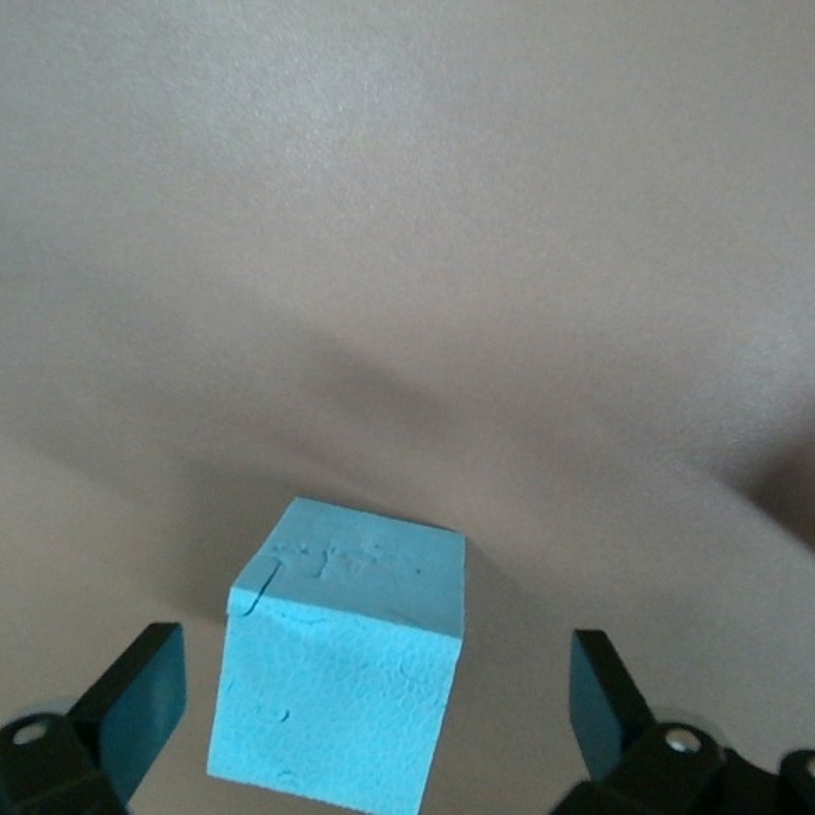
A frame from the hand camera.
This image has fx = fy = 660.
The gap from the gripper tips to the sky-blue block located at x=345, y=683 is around 0.011 meters.
